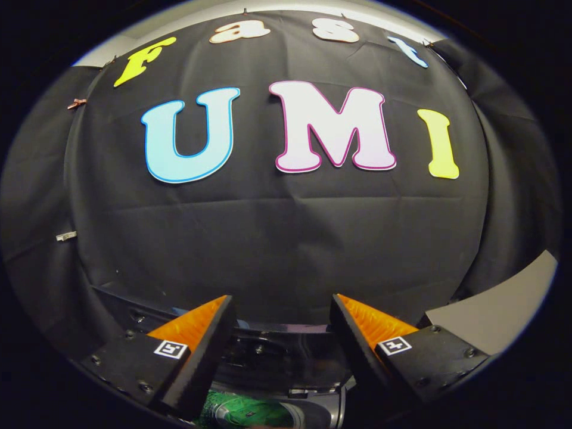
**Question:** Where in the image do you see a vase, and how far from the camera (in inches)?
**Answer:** No vase in view, so I can't say.

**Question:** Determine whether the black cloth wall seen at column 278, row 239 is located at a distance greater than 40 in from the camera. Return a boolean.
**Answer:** False

